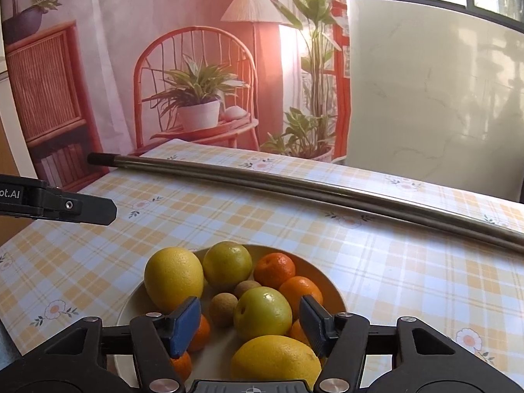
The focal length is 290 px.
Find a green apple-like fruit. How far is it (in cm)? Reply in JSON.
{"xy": [263, 313], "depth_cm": 20.7}
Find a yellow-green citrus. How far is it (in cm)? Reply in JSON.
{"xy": [226, 265], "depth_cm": 26.4}
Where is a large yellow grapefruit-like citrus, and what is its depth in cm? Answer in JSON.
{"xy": [173, 277], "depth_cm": 24.0}
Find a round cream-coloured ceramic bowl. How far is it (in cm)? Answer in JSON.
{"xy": [337, 292], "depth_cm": 24.1}
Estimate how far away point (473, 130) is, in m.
1.021
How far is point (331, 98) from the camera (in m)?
1.084
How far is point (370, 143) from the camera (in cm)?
132.2
